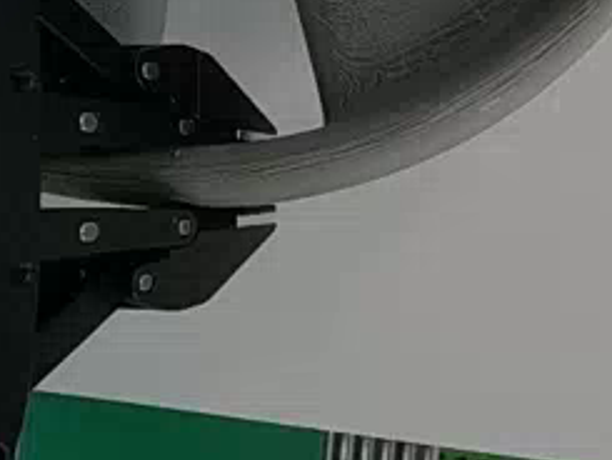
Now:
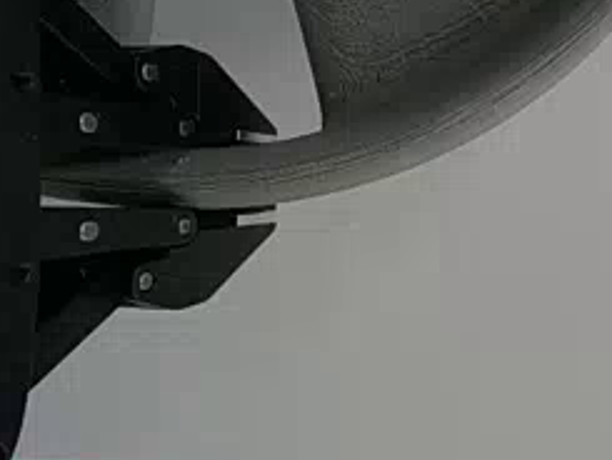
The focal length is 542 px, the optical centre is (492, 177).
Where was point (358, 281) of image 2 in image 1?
[382, 269]
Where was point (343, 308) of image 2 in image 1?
[369, 291]
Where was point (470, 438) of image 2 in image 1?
[473, 407]
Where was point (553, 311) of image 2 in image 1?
[547, 303]
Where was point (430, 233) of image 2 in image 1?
[444, 231]
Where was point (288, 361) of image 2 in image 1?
[323, 332]
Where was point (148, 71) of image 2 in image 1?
on the gripper
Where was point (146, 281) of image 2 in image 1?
on the gripper
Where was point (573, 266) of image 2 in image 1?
[566, 265]
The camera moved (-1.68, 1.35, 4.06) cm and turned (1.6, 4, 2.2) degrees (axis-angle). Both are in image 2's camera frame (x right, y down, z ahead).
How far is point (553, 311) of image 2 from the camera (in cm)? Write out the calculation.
In image 1: (547, 303)
Lens distortion: small
With the camera's turn undone = (547, 303) rotated by (-1.6, -4, -2.2) degrees = (514, 317)
Parallax in x = 514 - 553 = -39 px
Pixels from centre = 514 - 492 = 22 px
Depth = (focal length * move right - pixels from centre * move ahead) / parallax = (542 * (-1.68) - 22 * 4.06) / (-39) = (-910.56 - 89.32) / (-39) = -999.88 / (-39) = 25.6 cm
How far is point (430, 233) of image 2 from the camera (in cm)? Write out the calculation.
In image 1: (444, 231)
Lens distortion: small
With the camera's turn undone = (444, 231) rotated by (-1.6, -4, -2.2) degrees = (408, 249)
Parallax in x = 408 - 430 = -22 px
Pixels from centre = 408 - 492 = -84 px
Depth = (focal length * move right - pixels from centre * move ahead) / parallax = (542 * (-1.68) - (-84) * 4.06) / (-22) = (-910.56 - (-341.04)) / (-22) = -569.52 / (-22) = 25.9 cm
